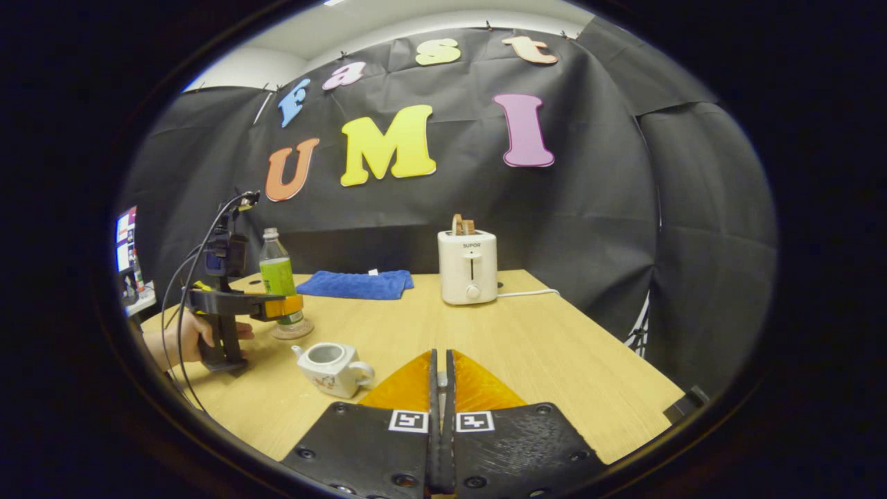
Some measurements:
### The white toaster or the bottle near (294, 326): which one is farther away from the camera? Tell me briefly.
The white toaster, by depth.

### How much is the width of the white toaster? Round it. Tell me briefly.
Something like 13cm.

### What distance separates the blue cloth from the camera? Round it. Tell me briefly.
Somewhere near 63cm.

